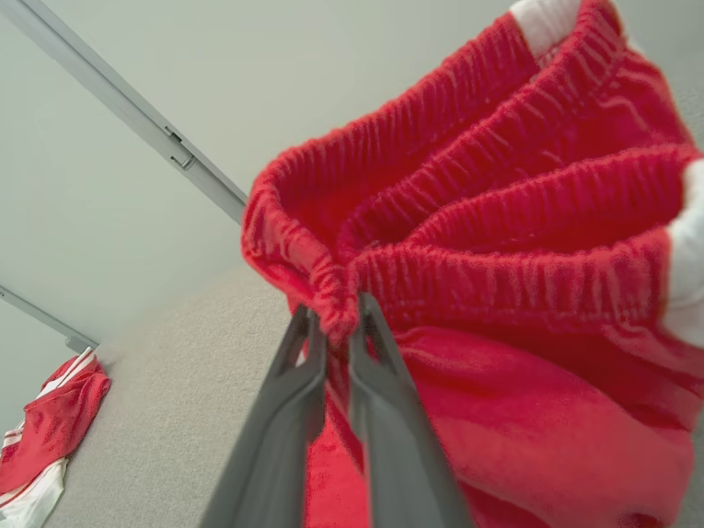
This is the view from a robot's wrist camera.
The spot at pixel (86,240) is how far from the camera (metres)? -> The depth is 0.946 metres.
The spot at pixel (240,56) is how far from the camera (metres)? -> The depth is 0.597 metres.
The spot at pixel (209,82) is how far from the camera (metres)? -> The depth is 0.634 metres.
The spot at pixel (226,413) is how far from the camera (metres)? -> The depth is 0.319 metres.
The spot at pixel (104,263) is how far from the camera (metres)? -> The depth is 1.005 metres.
